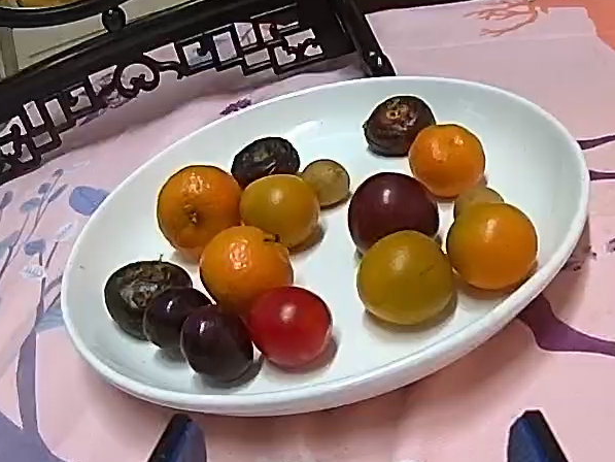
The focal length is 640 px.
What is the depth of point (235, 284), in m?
0.253
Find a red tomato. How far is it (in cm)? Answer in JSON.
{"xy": [286, 320], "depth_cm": 23.6}
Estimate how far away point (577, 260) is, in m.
0.268
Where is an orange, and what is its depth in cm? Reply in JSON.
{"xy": [201, 194], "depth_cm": 30.2}
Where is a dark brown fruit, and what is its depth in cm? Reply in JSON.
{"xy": [389, 203], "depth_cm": 27.1}
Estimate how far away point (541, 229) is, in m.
0.269
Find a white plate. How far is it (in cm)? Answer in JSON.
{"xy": [533, 161], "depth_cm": 30.5}
